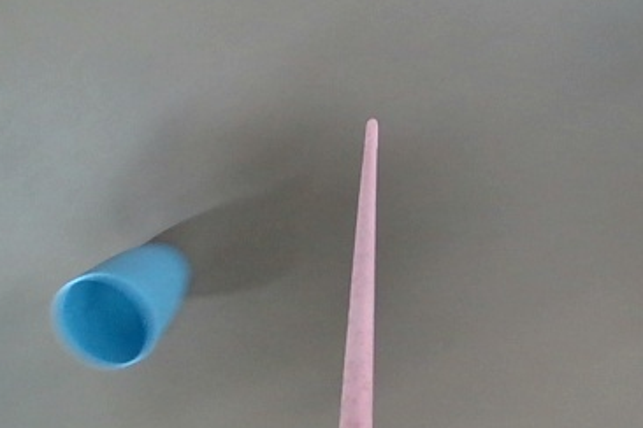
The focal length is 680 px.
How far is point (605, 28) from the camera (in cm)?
50.5
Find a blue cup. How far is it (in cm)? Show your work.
Pixel: (109, 313)
Edge pixels: (63, 344), (189, 273)
Size in pixels = √((189 − 63)² + (344 − 273)²) = 145 px
Physical size ≈ 11.5 cm
Depth = focal length × physical size ÷ size in pixels = 680 × 11.5 ÷ 145 = 53.9 cm
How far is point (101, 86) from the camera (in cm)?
55.0
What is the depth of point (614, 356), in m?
0.604
